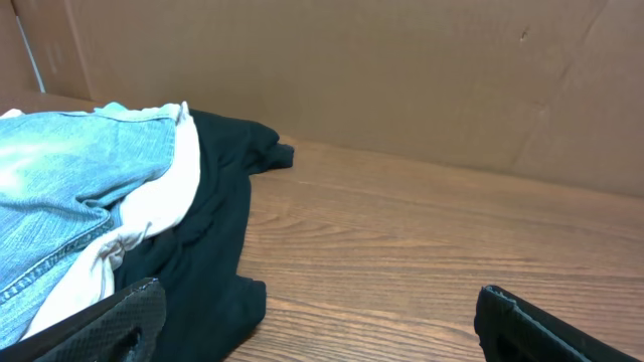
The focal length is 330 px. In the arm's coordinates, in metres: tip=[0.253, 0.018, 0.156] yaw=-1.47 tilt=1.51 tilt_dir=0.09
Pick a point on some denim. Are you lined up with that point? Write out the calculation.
Denim: at (78, 156)
Going straight down, the gripper lands: below the picture
Error right in the picture ≈ -0.244 m
Error up in the picture ≈ 0.244 m
Picture right, in the arm's axes = (cos(yaw), sin(yaw)) = (cos(-1.47), sin(-1.47)) = (0.101, -0.995)
Picture up, in the arm's axes = (-sin(yaw), cos(yaw)) = (0.995, 0.101)
Move = error right × picture right + error up × picture up = -0.244 × (0.101, -0.995) + 0.244 × (0.995, 0.101) = (0.218, 0.267) m
Target = tip + move = (0.253, 0.018) + (0.218, 0.267) = (0.471, 0.285) m
Distance to move = √(0.218² + 0.267²) = 0.345 m
Lined up (within 0.02 m)? 0.345 ≥ 0.02, so no
